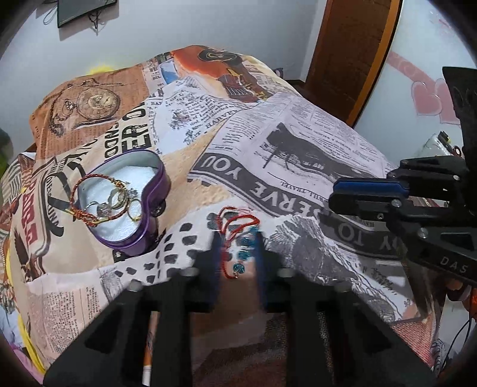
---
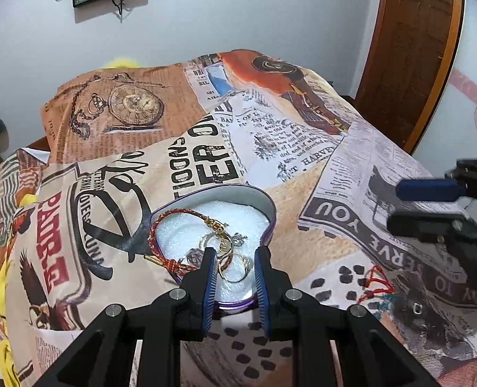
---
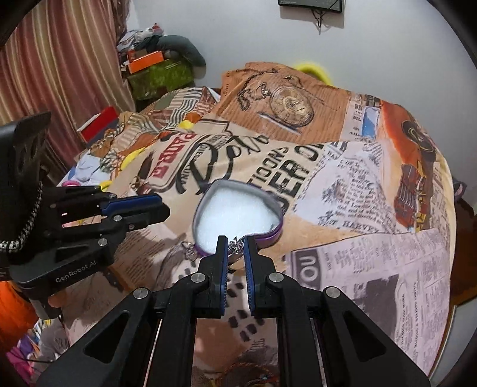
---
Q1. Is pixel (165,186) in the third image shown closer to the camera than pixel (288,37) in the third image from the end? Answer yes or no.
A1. yes

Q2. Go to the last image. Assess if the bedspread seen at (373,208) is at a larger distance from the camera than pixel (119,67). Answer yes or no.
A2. no

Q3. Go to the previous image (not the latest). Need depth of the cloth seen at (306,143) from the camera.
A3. 25.1cm

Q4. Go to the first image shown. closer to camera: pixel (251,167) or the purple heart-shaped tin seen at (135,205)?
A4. the purple heart-shaped tin seen at (135,205)

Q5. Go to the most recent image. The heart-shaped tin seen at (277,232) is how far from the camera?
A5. 18.9cm

